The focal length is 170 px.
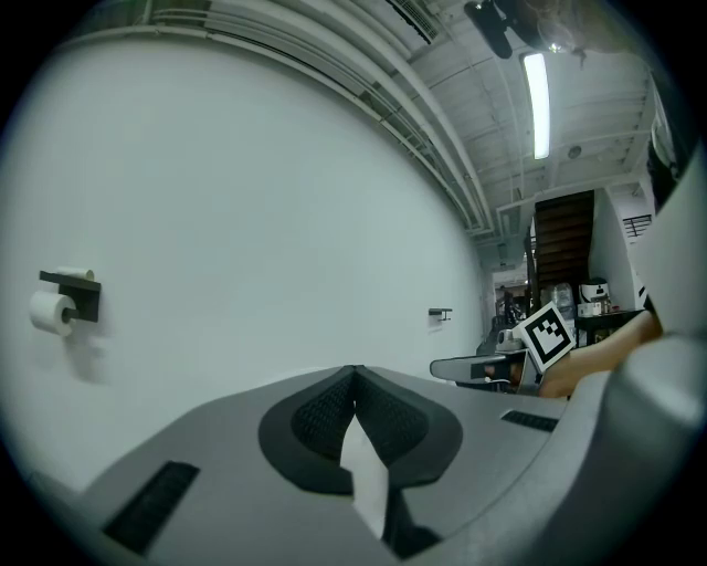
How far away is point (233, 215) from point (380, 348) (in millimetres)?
784

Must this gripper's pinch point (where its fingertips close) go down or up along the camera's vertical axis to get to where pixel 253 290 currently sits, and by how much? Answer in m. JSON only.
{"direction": "up", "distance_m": 0.038}

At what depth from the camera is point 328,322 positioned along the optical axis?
1.951 feet

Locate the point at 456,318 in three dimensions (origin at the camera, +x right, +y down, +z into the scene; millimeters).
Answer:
(1119, 362, 1595)

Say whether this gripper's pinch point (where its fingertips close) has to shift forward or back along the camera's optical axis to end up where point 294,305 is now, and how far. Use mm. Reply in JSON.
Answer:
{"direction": "forward", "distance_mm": 409}

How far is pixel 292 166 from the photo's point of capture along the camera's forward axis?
22.08 inches

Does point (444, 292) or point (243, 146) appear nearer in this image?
point (243, 146)

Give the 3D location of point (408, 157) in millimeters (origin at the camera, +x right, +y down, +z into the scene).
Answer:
(558, -1253, 1369)

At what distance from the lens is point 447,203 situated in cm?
204.4

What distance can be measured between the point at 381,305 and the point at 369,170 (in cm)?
79.2

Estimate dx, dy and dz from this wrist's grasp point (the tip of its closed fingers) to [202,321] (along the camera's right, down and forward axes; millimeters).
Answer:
(-390, 40, 233)

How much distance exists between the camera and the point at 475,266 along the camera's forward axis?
9.329ft

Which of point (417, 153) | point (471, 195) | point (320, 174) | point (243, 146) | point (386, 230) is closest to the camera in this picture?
point (243, 146)

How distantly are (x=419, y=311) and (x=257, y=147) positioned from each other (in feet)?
3.909

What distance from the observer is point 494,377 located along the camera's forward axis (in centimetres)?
15.7

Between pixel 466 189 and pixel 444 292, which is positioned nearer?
pixel 444 292

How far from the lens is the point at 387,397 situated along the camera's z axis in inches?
2.79

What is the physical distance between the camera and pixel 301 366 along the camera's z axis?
1.650ft

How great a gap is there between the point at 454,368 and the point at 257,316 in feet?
1.569

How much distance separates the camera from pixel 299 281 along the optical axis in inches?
21.37

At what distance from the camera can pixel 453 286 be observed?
161.7 centimetres

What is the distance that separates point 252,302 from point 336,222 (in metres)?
0.448

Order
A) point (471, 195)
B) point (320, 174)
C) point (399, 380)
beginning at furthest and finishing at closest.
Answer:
point (471, 195), point (320, 174), point (399, 380)

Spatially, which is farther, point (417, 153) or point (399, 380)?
point (417, 153)

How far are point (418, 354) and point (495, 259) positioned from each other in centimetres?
388.4

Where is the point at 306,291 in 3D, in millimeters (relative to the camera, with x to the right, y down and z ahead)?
(-151, 21, 553)

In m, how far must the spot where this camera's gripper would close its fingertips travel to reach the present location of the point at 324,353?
0.505
